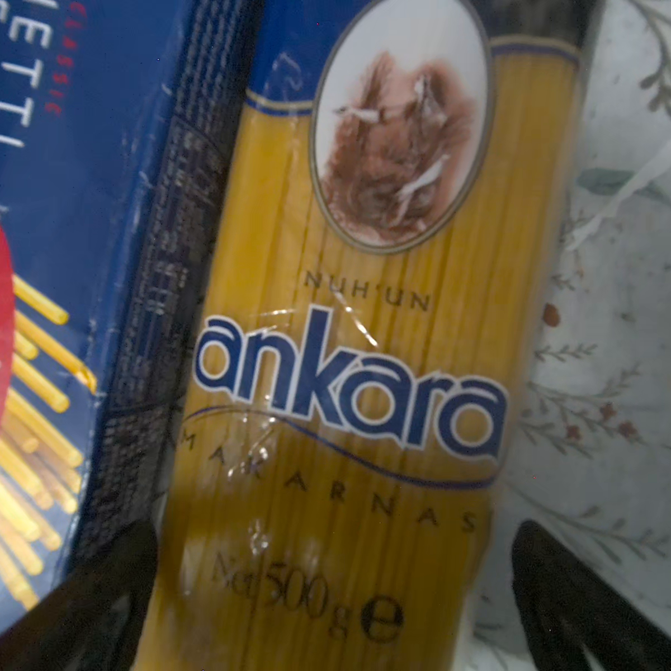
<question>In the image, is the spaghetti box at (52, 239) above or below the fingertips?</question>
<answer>above</answer>
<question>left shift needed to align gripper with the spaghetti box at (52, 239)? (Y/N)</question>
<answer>Y</answer>
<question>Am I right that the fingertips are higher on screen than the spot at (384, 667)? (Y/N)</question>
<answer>Y</answer>
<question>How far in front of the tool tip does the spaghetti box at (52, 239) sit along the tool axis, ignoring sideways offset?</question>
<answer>2.0 centimetres</answer>
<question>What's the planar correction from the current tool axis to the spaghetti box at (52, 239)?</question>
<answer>left by 6.0 centimetres, then up by 6.7 centimetres</answer>
